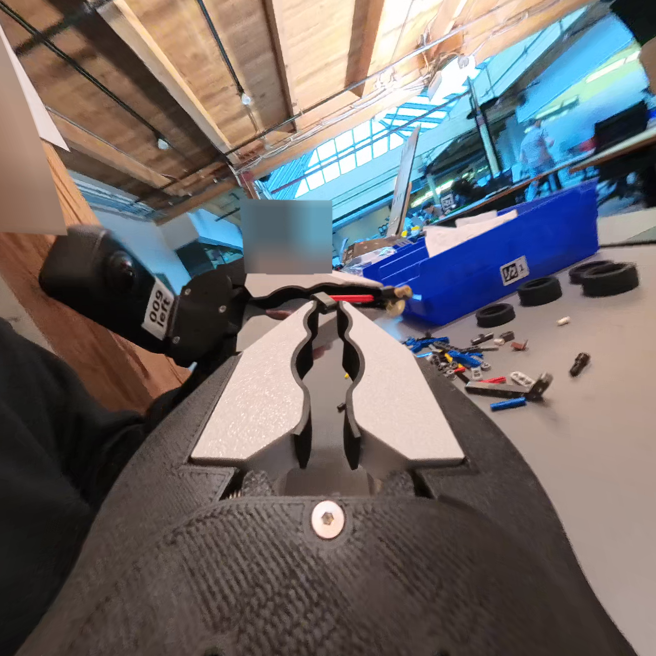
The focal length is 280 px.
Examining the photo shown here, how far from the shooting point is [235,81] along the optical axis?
3.361 metres

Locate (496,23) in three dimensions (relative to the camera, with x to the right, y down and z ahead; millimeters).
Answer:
(2600, -4702, 4253)

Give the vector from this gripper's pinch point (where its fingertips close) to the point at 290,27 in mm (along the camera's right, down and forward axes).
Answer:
(-426, -3404, 2982)

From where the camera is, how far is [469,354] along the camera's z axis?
294mm

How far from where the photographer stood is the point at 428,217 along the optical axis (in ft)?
14.859

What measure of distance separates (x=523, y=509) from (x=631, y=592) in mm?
105

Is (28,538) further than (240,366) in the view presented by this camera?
Yes

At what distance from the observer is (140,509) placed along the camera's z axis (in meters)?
0.054

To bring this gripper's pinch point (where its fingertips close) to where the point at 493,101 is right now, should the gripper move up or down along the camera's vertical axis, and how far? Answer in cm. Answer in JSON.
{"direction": "up", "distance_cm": 304.3}

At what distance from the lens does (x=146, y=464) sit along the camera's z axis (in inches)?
2.44

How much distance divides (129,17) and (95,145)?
1.575 meters

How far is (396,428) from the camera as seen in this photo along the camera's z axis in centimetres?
7.0

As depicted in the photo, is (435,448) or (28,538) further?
(28,538)

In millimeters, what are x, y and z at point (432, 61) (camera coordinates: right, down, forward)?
(1673, -4289, 4426)

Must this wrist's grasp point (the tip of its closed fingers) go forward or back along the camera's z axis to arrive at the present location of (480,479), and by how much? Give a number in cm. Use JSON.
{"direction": "back", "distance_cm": 9.3}

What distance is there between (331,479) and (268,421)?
0.177 metres

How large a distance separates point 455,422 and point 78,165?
5.075 m

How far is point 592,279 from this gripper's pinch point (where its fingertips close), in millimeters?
320

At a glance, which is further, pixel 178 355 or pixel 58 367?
pixel 58 367

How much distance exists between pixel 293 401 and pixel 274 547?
3.5 centimetres

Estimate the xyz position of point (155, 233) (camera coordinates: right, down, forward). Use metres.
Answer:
(-3.041, -1.670, 4.865)

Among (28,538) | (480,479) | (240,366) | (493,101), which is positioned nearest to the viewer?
(480,479)

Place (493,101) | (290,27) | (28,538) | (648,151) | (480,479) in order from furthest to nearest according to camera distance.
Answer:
(493,101)
(290,27)
(648,151)
(28,538)
(480,479)

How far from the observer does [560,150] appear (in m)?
4.445

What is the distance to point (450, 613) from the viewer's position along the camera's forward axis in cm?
4.0

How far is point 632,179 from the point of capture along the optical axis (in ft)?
10.363

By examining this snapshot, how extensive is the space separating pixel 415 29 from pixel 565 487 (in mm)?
6014
